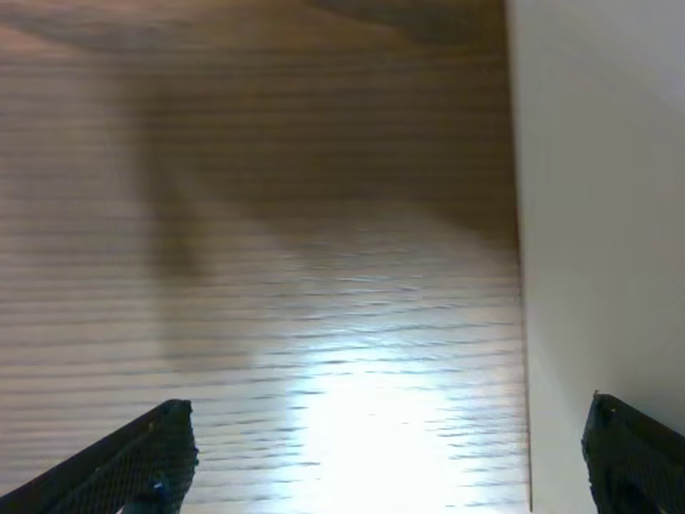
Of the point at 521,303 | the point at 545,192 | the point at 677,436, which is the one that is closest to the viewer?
the point at 677,436

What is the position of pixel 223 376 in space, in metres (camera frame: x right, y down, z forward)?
(-0.034, 0.034, 0.136)

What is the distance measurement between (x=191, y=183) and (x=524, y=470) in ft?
0.439

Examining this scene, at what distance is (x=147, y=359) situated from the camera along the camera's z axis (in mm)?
134

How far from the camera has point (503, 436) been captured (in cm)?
14.3

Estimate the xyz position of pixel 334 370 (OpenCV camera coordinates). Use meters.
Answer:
(-0.002, 0.033, 0.136)

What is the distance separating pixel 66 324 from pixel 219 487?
6.4cm

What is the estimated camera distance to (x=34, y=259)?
0.419ft

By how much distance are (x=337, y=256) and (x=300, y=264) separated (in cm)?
1.1

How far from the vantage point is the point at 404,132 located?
4.91 inches

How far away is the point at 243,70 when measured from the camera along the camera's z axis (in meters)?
0.121

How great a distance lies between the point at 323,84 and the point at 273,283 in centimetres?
5.5

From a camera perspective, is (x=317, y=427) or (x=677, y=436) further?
(x=317, y=427)

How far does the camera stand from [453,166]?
0.416 feet

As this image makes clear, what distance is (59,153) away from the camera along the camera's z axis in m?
0.123

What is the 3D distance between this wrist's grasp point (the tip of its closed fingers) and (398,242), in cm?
5.3

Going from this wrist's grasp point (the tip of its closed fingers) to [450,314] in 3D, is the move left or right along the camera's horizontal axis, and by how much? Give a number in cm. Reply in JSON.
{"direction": "right", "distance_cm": 2.5}

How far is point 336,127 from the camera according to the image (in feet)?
0.407

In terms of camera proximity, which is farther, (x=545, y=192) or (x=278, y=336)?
(x=278, y=336)

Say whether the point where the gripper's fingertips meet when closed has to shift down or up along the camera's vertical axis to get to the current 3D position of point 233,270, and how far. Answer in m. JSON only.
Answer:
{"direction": "up", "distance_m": 0.030}

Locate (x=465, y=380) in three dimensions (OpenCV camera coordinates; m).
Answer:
(0.038, 0.038, 0.139)

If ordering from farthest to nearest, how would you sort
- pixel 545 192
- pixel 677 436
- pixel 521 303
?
pixel 521 303 > pixel 545 192 > pixel 677 436

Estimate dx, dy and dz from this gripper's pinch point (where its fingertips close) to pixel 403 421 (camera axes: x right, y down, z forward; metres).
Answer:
(0.012, 0.016, 0.046)

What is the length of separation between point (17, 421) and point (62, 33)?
0.342 ft

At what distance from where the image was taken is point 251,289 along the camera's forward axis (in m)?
0.131

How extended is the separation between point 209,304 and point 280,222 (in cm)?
3.0

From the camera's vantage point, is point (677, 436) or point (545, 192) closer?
point (677, 436)
